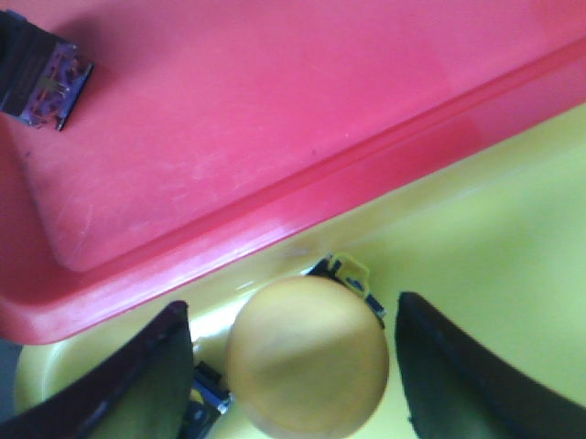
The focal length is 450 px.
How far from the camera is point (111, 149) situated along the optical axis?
0.634 feet

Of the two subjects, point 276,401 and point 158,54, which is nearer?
point 276,401

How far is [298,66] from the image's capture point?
0.606 ft

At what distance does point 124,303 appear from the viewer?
15.7 cm

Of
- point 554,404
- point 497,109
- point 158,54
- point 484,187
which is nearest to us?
point 554,404

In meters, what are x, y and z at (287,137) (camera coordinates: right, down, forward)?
(-0.001, -0.029, 0.183)

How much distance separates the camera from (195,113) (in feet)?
0.622

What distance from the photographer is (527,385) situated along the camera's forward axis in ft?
0.240

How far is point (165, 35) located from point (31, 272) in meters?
0.111

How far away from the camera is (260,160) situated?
184 millimetres

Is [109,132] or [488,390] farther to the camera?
[109,132]

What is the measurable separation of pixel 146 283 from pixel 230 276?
3.0 cm

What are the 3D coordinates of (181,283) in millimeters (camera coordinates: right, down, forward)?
(-37, 26, 154)

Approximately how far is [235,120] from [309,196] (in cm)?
5.6

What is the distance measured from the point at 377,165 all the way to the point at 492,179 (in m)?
0.051

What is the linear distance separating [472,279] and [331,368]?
0.092 meters

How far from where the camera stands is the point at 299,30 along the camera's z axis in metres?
0.186

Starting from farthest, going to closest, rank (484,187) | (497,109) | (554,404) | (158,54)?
(158,54) > (484,187) > (497,109) > (554,404)

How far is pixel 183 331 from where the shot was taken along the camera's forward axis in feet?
0.338

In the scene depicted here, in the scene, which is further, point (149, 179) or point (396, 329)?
point (149, 179)

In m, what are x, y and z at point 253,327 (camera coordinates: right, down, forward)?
(-0.009, 0.028, 0.105)

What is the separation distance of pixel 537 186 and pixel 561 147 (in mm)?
16

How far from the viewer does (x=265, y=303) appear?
0.345 feet
